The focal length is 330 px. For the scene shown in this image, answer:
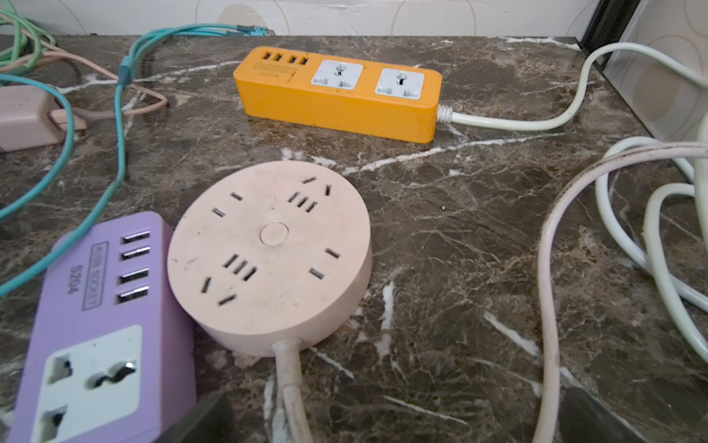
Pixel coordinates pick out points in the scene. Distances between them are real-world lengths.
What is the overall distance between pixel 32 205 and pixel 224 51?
19.8cm

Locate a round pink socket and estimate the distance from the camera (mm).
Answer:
(269,253), 175 mm

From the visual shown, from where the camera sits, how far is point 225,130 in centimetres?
27.7

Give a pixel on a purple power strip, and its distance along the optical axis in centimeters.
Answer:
[97, 361], 15.0 centimeters

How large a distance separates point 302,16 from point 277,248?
1.045 feet

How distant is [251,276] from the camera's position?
0.168m

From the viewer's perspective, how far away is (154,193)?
0.794 ft

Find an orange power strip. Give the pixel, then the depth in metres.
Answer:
(338, 91), 0.250 metres

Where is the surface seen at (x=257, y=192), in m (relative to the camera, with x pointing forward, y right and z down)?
(0.200, -0.054, -0.016)

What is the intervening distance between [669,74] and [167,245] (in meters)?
0.459

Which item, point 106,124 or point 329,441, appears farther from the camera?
point 106,124

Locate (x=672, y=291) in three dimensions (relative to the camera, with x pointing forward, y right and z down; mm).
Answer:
(156, 171, 35)

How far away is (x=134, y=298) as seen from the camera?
0.546ft

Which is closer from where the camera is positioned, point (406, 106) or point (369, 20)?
point (406, 106)

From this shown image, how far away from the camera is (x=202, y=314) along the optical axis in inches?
6.27

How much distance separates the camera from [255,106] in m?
0.278

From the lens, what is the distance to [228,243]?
0.593ft

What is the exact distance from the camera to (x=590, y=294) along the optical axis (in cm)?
17.4

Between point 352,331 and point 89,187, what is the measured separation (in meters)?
0.205

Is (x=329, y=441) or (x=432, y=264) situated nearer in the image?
(x=329, y=441)
